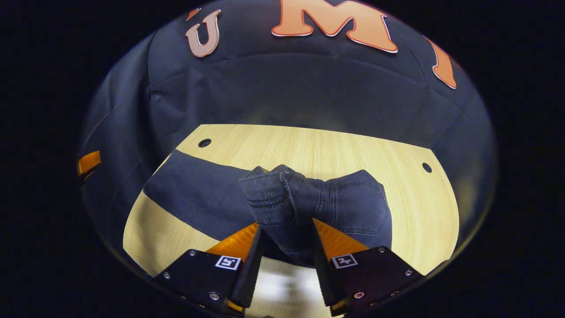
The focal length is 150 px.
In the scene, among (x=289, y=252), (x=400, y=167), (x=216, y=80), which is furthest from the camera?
(x=216, y=80)

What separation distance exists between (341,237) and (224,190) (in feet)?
0.914

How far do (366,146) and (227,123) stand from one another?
605 millimetres

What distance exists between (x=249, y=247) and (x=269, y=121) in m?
0.530

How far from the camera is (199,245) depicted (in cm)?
21.2

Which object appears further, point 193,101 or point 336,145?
point 193,101

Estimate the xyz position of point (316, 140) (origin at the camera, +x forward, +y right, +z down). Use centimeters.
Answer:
(47.2, 11.3, -8.7)

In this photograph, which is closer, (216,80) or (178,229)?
(178,229)

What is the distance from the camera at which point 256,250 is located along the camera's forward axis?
0.094 metres

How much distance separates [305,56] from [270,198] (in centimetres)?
43.4

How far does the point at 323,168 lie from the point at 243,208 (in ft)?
0.761

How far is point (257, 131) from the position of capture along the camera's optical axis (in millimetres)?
537

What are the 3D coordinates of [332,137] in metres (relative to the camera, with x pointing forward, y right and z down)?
(0.479, 0.174, -0.101)

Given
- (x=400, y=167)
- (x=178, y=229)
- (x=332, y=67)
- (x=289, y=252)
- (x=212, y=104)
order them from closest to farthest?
1. (x=289, y=252)
2. (x=178, y=229)
3. (x=332, y=67)
4. (x=400, y=167)
5. (x=212, y=104)

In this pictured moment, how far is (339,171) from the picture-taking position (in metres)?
0.361

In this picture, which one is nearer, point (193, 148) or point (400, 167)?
point (400, 167)

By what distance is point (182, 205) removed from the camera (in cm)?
27.5

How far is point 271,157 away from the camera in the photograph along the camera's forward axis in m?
0.420

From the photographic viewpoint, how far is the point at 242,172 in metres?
0.353

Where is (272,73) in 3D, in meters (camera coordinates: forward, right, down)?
(0.378, -0.036, -0.330)

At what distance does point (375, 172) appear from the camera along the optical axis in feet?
1.141

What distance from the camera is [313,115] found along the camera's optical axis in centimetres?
47.6

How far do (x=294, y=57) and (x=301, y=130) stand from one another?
0.304 m
